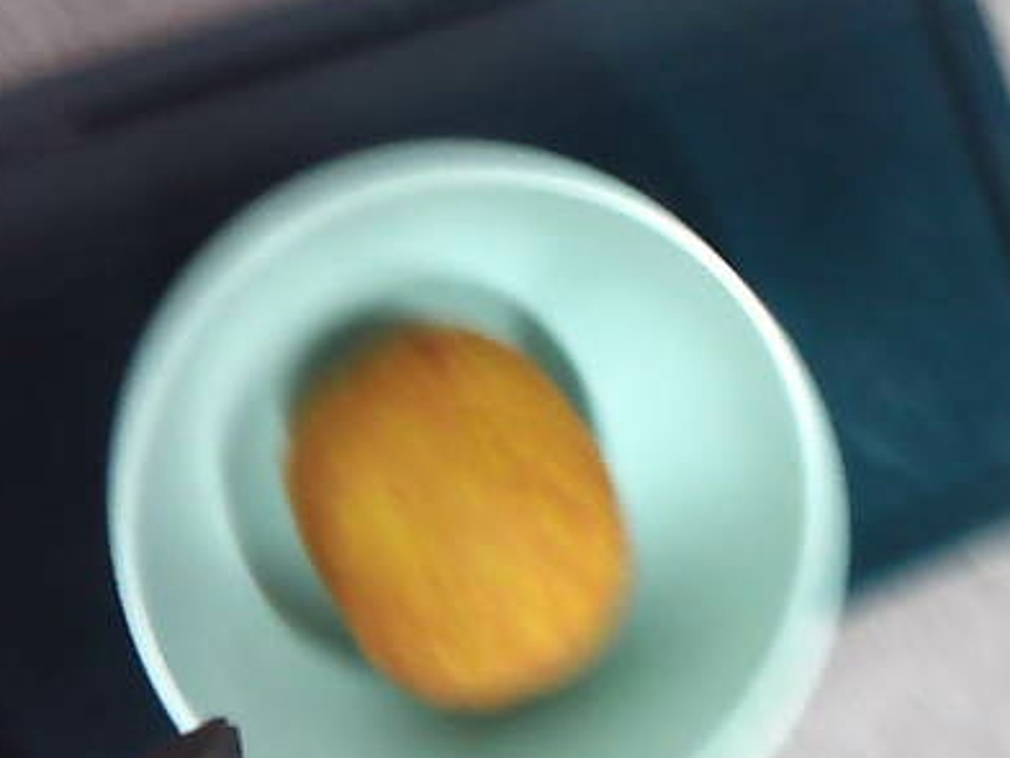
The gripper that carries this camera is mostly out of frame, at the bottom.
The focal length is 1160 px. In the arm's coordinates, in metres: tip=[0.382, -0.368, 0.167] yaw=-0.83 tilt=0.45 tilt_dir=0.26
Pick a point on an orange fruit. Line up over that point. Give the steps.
Orange fruit: pixel (451, 489)
Where the gripper would land: (572, 642)
Gap right in the image ≈ -0.023 m
Gap up in the image ≈ 0.029 m
Image right, in the arm's axes = (cos(yaw), sin(yaw)) = (cos(-0.83), sin(-0.83)) = (0.675, -0.738)
Image up, in the arm's axes = (-sin(yaw), cos(yaw)) = (0.738, 0.675)
Move = gap right · image right + gap up · image up = -0.023 · (0.675, -0.738) + 0.029 · (0.738, 0.675) = (0.006, 0.037) m
Target = tip + move = (0.382, -0.368) + (0.006, 0.037) = (0.388, -0.331) m
Length of the move = √(0.006² + 0.037²) = 0.037 m
Already lined up (within 0.02 m)? 0.037 ≥ 0.02, so no
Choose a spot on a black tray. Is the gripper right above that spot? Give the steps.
Black tray: pixel (754, 39)
Where the gripper would land: (572, 642)
Gap right in the image ≈ 0.047 m
Gap up in the image ≈ 0.133 m
Image right, in the arm's axes = (cos(yaw), sin(yaw)) = (cos(-0.83), sin(-0.83)) = (0.675, -0.738)
Image up, in the arm's axes = (-sin(yaw), cos(yaw)) = (0.738, 0.675)
Move = gap right · image right + gap up · image up = 0.047 · (0.675, -0.738) + 0.133 · (0.738, 0.675) = (0.130, 0.055) m
Target = tip + move = (0.382, -0.368) + (0.130, 0.055) = (0.512, -0.313) m
Length of the move = √(0.130² + 0.055²) = 0.141 m
Lined up (within 0.02 m)? 0.141 ≥ 0.02, so no
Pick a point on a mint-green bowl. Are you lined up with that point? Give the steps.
Mint-green bowl: pixel (510, 242)
Where the gripper would land: (572, 642)
Gap right in the image ≈ -0.011 m
Gap up in the image ≈ 0.077 m
Image right, in the arm's axes = (cos(yaw), sin(yaw)) = (cos(-0.83), sin(-0.83)) = (0.675, -0.738)
Image up, in the arm's axes = (-sin(yaw), cos(yaw)) = (0.738, 0.675)
Move = gap right · image right + gap up · image up = -0.011 · (0.675, -0.738) + 0.077 · (0.738, 0.675) = (0.049, 0.060) m
Target = tip + move = (0.382, -0.368) + (0.049, 0.060) = (0.431, -0.308) m
Length of the move = √(0.049² + 0.060²) = 0.077 m
Lined up (within 0.02 m)? 0.077 ≥ 0.02, so no
